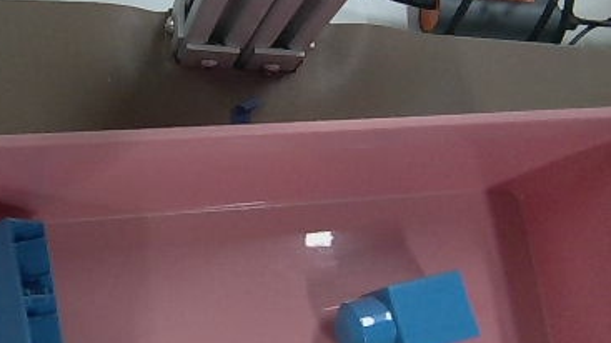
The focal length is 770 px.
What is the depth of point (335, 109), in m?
0.403
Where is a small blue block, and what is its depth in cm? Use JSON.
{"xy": [417, 315], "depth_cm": 34.6}
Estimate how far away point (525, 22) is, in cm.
54.2
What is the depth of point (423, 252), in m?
0.391
